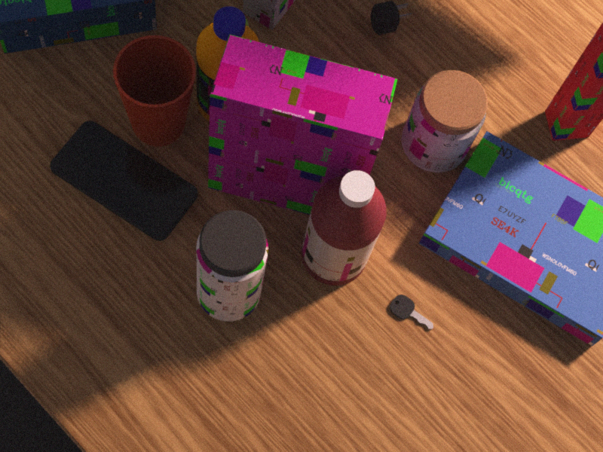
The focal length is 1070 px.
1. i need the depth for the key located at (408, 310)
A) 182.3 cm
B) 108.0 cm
B
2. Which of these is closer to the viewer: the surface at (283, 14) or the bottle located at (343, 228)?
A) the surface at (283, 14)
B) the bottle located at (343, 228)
B
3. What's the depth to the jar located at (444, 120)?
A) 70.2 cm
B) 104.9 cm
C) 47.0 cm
B
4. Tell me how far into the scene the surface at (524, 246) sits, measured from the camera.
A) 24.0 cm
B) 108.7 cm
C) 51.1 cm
B
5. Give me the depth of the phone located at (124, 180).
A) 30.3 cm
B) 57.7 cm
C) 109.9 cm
C
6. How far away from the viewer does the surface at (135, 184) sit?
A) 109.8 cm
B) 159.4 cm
A
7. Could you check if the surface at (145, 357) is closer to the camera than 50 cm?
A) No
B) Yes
A
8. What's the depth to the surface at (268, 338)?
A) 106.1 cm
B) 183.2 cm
A
